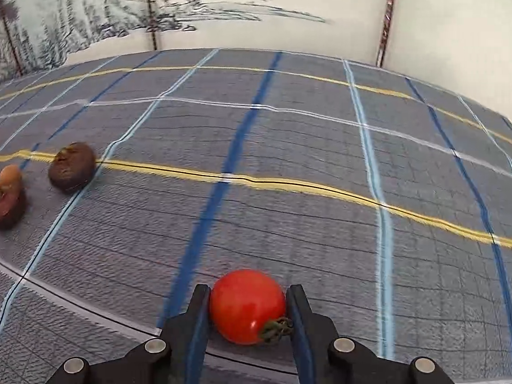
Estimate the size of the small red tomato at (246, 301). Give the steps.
Physical span ~ 3.1 cm
Opposite edges: (219, 334), (268, 275)
Apparent span = sqrt((268 - 219)**2 + (334 - 275)**2) = 77 px
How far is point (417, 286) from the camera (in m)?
0.130
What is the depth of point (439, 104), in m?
0.293
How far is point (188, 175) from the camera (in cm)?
18.6
